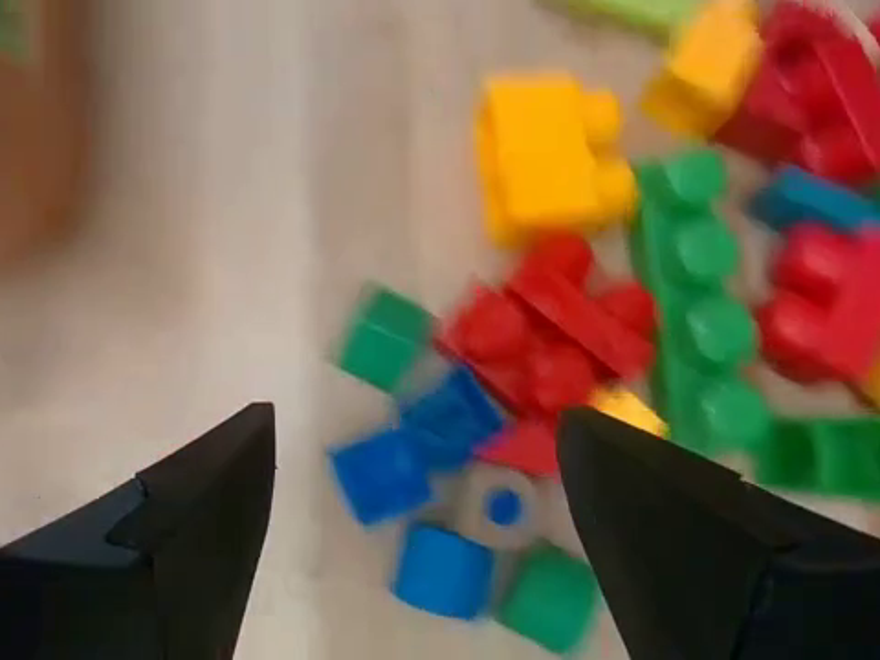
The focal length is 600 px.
### With the photo rotated by two full turns, is the red block at (836, 272) to the left or right of the small blue block at (442, 585)?
Right

### Which side of the large yellow block at (556, 175), left or right in the camera view, faces away from the red block at (836, 272)?
Left

### If each object's y is its pixel distance from the top edge of the image, which is nearer zero, the red block at (836, 272) or the small green block at (549, 605)?
The red block

